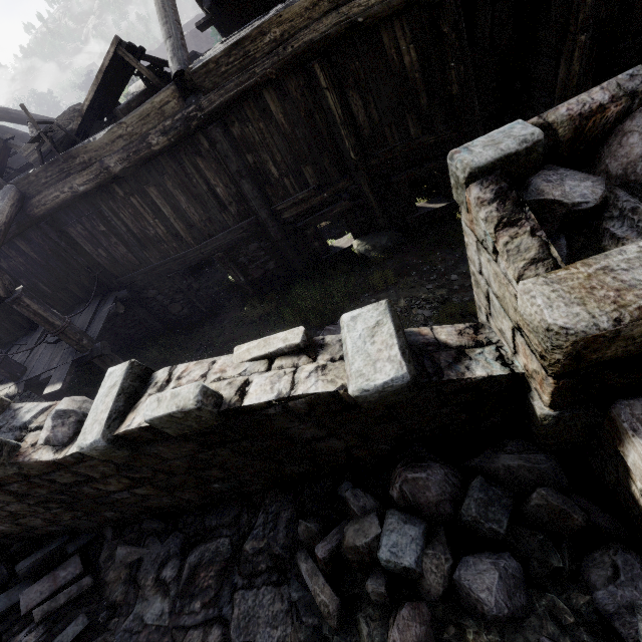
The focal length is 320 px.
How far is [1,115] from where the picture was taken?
10.8 m

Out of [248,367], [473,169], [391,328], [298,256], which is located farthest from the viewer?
[298,256]

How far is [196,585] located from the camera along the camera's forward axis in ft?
12.8

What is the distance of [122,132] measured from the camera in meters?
6.55

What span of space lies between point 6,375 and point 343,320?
956cm

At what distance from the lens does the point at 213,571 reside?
3902mm

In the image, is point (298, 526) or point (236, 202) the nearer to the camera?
point (298, 526)

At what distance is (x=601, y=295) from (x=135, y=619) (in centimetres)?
575

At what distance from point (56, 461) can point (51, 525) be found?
240 centimetres

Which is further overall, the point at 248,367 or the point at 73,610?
the point at 73,610

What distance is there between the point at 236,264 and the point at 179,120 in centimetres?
345

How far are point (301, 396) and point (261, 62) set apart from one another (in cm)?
643

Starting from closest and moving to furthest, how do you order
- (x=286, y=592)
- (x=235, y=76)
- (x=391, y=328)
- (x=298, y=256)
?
(x=391, y=328)
(x=286, y=592)
(x=235, y=76)
(x=298, y=256)

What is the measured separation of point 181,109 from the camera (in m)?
6.36

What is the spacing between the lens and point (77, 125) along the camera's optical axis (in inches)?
269

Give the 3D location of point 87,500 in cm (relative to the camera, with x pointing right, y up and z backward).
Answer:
(-289, -222, -398)

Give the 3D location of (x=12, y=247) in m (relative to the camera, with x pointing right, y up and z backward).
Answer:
(-7.71, 1.84, -8.02)

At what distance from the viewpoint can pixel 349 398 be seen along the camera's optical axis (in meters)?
2.50

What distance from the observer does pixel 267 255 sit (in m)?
8.63

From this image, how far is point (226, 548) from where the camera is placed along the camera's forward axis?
4.00 meters

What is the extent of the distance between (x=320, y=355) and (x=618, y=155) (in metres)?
2.36

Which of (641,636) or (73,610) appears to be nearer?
(641,636)

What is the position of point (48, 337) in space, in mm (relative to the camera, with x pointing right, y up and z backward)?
(-7497, -456, -8836)
